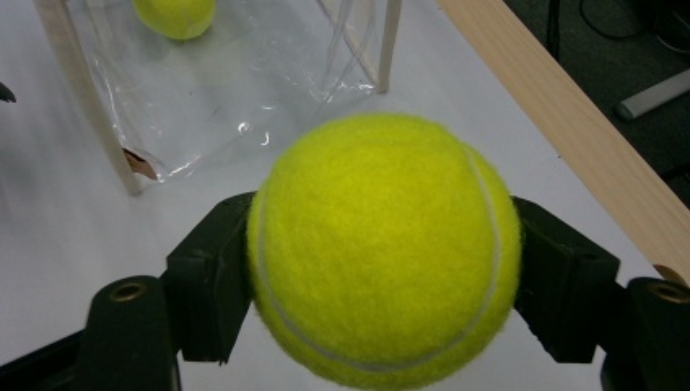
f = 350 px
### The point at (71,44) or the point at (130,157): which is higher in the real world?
The point at (71,44).

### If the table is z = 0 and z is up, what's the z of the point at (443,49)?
Approximately 0.0 centimeters.

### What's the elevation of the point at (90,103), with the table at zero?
Approximately 10.5 centimeters.

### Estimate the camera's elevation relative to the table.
Approximately 27.4 centimeters.

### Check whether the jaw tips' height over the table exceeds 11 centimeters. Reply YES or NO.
YES.

